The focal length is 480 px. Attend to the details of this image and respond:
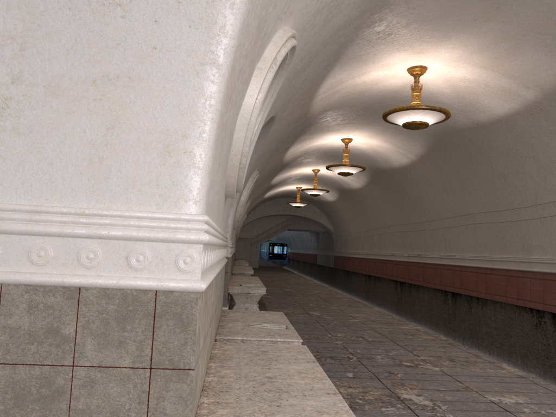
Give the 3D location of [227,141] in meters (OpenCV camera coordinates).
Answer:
(-0.25, -0.33, 2.39)

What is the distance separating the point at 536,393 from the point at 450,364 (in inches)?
41.2

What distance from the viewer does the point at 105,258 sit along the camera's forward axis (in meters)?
1.61

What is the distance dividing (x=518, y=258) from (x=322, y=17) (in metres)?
7.30

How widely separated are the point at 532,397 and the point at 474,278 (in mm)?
7436

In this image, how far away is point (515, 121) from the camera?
7.87m

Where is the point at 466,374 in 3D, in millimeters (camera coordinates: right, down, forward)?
(1849, 1631, 4719)

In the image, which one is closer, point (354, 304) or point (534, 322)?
point (534, 322)

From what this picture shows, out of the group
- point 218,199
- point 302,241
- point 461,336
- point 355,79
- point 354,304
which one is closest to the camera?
point 218,199

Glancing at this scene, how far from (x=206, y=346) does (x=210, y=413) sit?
50cm

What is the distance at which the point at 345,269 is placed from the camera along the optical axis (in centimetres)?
2427

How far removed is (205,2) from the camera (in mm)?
1634

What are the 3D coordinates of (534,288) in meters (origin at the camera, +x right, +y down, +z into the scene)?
(4.71, 1.46, 8.84)

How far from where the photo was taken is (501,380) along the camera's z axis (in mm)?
4553

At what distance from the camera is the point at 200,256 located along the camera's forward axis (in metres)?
1.64

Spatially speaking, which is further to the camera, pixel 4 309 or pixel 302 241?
pixel 302 241

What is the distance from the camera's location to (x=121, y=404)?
158cm

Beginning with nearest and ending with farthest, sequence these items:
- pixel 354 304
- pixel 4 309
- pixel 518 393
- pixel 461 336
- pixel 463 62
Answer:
pixel 4 309 < pixel 518 393 < pixel 463 62 < pixel 354 304 < pixel 461 336

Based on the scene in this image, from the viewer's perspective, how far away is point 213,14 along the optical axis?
5.38 ft

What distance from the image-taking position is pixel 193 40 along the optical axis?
5.44 ft

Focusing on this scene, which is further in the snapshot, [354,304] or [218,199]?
[354,304]

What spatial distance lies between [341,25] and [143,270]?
391 cm

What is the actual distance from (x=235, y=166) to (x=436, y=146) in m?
8.52
